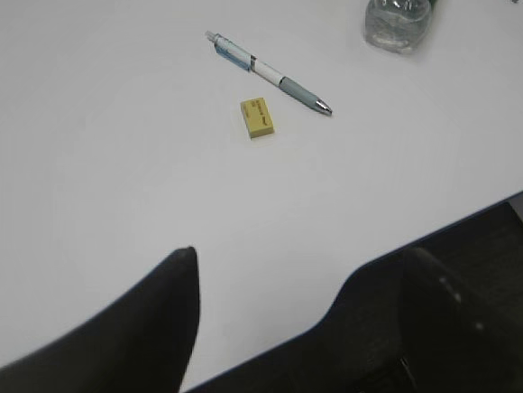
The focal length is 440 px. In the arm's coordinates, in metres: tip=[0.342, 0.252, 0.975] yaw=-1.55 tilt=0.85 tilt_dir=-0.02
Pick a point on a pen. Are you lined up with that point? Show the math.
Pen: at (243, 59)
Where the gripper would land, going straight down: (278, 349)
Error right in the picture ~ -0.038 m
Error up in the picture ~ 0.249 m
Picture right, in the arm's axes = (cos(yaw), sin(yaw)) = (cos(-1.55), sin(-1.55)) = (0.021, -1.000)
Picture up, in the arm's axes = (-sin(yaw), cos(yaw)) = (1.000, 0.021)
Move = error right * picture right + error up * picture up = -0.038 * (0.021, -1.000) + 0.249 * (1.000, 0.021) = (0.248, 0.043) m
New position = tip + move = (0.342, 0.252) + (0.248, 0.043) = (0.590, 0.295) m
Distance to move = sqrt(0.248**2 + 0.043**2) = 0.252 m
Lined up (within 0.02 m)? 0.252 >= 0.02, so no
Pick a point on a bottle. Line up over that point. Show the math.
Bottle: at (400, 5)
Where the gripper would land, going straight down: (278, 349)
Error right in the picture ~ 0.102 m
Error up in the picture ~ 0.278 m
Picture right, in the arm's axes = (cos(yaw), sin(yaw)) = (cos(-1.55), sin(-1.55)) = (0.021, -1.000)
Picture up, in the arm's axes = (-sin(yaw), cos(yaw)) = (1.000, 0.021)
Move = error right * picture right + error up * picture up = 0.102 * (0.021, -1.000) + 0.278 * (1.000, 0.021) = (0.280, -0.096) m
New position = tip + move = (0.342, 0.252) + (0.280, -0.096) = (0.622, 0.156) m
Distance to move = sqrt(0.280**2 + (-0.096)**2) = 0.296 m
Lined up before moving (within 0.02 m)? 0.296 >= 0.02, so no
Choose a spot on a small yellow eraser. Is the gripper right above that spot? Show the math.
Small yellow eraser: at (254, 109)
Where the gripper would land, going straight down: (278, 349)
Error right in the picture ~ -0.025 m
Error up in the picture ~ 0.190 m
Picture right, in the arm's axes = (cos(yaw), sin(yaw)) = (cos(-1.55), sin(-1.55)) = (0.021, -1.000)
Picture up, in the arm's axes = (-sin(yaw), cos(yaw)) = (1.000, 0.021)
Move = error right * picture right + error up * picture up = -0.025 * (0.021, -1.000) + 0.190 * (1.000, 0.021) = (0.189, 0.029) m
New position = tip + move = (0.342, 0.252) + (0.189, 0.029) = (0.531, 0.281) m
Distance to move = sqrt(0.189**2 + 0.029**2) = 0.191 m
Lined up (within 0.02 m)? 0.191 >= 0.02, so no
